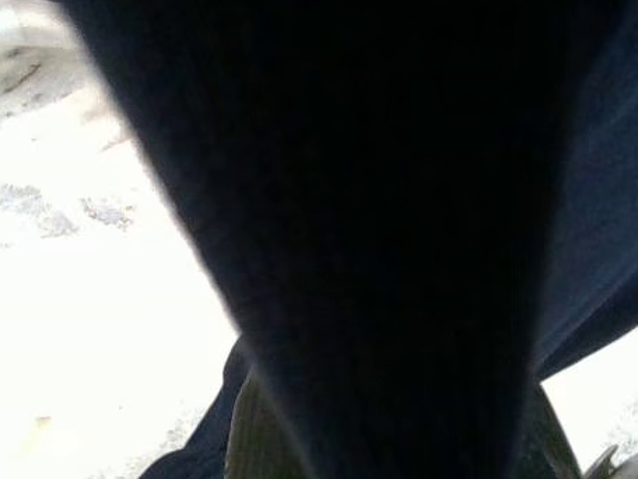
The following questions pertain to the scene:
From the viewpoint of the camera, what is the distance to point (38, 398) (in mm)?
727

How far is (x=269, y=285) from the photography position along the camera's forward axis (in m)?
0.07

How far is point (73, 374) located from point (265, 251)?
77.1cm

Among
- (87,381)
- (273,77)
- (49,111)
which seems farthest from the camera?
(49,111)

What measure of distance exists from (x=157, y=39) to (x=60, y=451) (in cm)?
75.8

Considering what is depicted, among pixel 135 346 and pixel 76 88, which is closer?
pixel 135 346

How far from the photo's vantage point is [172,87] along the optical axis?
2.44 inches

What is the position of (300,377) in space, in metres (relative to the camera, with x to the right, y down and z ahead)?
(-0.002, 0.016, 0.064)

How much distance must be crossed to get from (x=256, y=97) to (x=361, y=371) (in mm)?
32

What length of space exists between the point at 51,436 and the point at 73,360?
0.318 feet

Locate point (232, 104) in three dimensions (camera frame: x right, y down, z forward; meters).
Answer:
(-0.009, -0.014, 0.061)

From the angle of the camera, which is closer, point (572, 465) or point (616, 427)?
point (572, 465)

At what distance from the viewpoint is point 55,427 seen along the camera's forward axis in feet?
2.33

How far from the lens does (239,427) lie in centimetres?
7.5

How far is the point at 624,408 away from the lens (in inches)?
32.67

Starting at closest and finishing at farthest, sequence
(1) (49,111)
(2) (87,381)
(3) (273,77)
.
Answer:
(3) (273,77) < (2) (87,381) < (1) (49,111)

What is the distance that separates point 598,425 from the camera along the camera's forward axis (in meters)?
0.81

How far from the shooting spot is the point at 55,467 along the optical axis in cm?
68.8

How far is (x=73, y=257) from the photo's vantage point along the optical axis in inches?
32.97

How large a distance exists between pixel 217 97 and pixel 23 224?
2.973ft

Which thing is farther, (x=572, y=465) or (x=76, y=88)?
(x=76, y=88)

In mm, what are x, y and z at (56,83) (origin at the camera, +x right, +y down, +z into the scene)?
(-468, -279, 1011)

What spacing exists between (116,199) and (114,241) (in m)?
0.08
